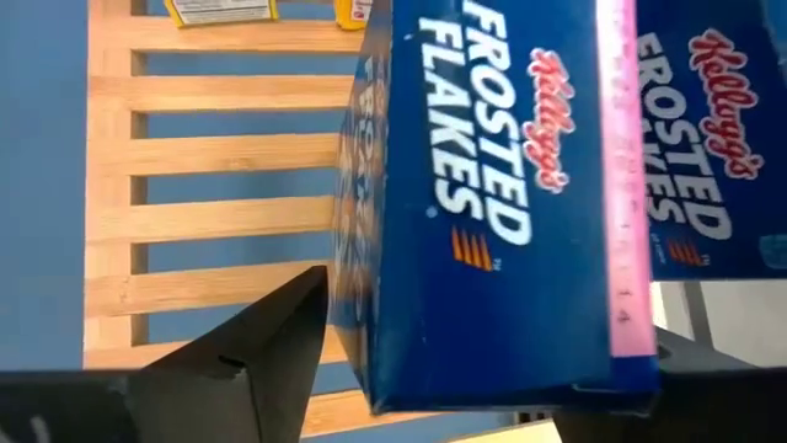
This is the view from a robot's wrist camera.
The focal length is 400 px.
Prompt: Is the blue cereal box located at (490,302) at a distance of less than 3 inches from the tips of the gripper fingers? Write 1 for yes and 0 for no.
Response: 1

